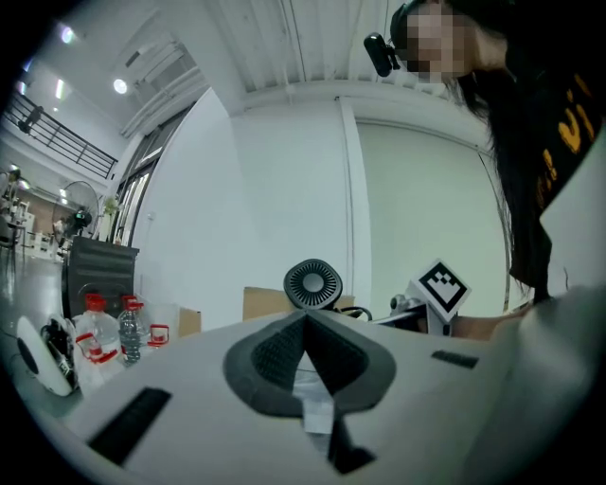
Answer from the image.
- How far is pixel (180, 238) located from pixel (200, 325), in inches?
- 26.3 in
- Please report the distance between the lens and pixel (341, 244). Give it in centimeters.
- 75.5 cm
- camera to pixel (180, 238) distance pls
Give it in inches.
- 35.9 in
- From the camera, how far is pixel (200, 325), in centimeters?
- 75.0 cm
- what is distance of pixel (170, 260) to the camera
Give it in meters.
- 0.890 m
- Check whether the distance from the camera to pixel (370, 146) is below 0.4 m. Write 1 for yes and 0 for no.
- 0
